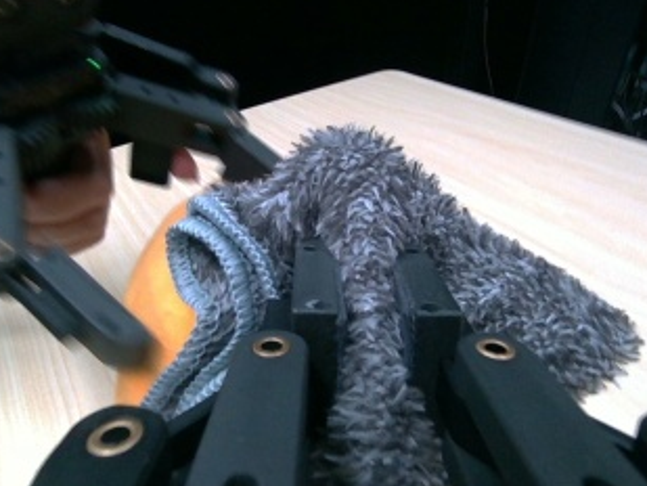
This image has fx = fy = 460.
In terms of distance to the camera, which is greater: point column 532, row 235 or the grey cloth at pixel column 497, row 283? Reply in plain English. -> In this photo, of point column 532, row 235 and the grey cloth at pixel column 497, row 283, the more distant one is point column 532, row 235.
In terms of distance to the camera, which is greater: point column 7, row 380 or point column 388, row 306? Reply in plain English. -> In this photo, of point column 7, row 380 and point column 388, row 306, the more distant one is point column 7, row 380.
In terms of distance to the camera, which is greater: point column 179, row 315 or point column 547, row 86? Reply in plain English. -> In this photo, of point column 179, row 315 and point column 547, row 86, the more distant one is point column 547, row 86.
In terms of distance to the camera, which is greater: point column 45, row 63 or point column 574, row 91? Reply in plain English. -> In this photo, of point column 45, row 63 and point column 574, row 91, the more distant one is point column 574, row 91.
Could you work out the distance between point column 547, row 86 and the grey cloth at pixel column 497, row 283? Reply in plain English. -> Going straight from point column 547, row 86 to the grey cloth at pixel column 497, row 283 covers 151.2 centimetres.
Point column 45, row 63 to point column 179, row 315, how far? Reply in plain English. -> The real-world distance between point column 45, row 63 and point column 179, row 315 is approximately 10.0 centimetres.
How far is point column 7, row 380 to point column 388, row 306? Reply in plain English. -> The vector from point column 7, row 380 to point column 388, row 306 has a length of 26.4 centimetres.
